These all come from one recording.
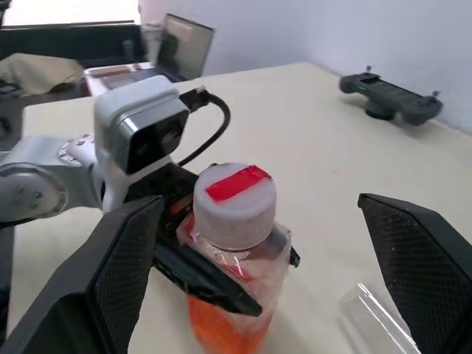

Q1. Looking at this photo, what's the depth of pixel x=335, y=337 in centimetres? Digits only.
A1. 25.7

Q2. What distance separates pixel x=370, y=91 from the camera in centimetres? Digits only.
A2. 59.7

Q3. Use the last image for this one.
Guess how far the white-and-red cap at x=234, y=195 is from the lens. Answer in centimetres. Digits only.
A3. 12.8

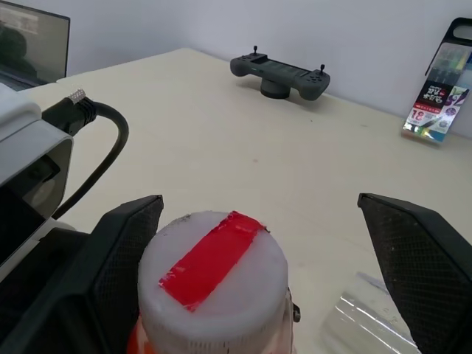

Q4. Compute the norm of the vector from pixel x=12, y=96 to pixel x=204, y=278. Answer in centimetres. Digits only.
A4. 7.5

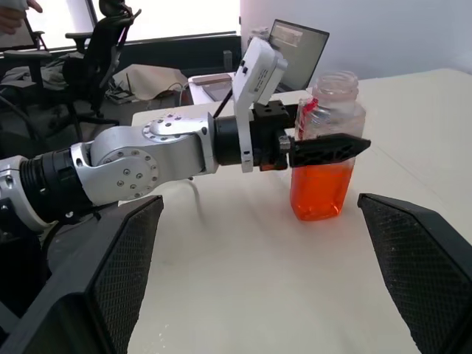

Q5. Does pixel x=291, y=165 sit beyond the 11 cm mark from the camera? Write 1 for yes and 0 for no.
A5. 1

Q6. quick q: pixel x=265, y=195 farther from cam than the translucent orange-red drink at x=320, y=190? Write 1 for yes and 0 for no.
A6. 1

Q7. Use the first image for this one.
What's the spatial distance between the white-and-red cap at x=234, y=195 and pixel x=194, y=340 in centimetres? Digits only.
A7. 17.9

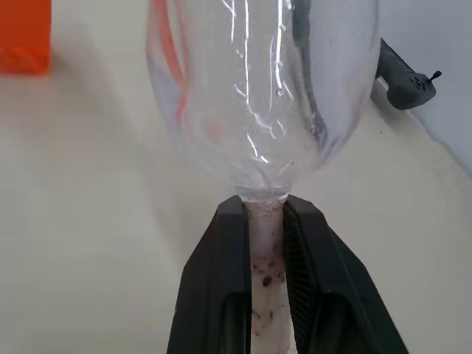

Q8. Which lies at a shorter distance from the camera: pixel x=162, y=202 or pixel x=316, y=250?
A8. pixel x=316, y=250

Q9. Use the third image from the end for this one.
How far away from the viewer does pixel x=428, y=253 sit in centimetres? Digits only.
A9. 6.8

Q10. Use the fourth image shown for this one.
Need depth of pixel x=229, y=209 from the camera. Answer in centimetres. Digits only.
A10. 8.1

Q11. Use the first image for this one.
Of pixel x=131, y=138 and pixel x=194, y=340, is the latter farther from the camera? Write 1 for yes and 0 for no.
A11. 1

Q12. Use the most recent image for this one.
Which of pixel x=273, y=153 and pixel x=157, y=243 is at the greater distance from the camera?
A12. pixel x=157, y=243

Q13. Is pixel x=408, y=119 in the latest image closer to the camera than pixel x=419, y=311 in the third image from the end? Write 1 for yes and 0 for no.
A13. 0

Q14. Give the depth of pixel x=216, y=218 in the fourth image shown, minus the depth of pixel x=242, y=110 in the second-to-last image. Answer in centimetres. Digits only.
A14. -15.0

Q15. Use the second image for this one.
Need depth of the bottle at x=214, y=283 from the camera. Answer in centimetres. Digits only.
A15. 6.7

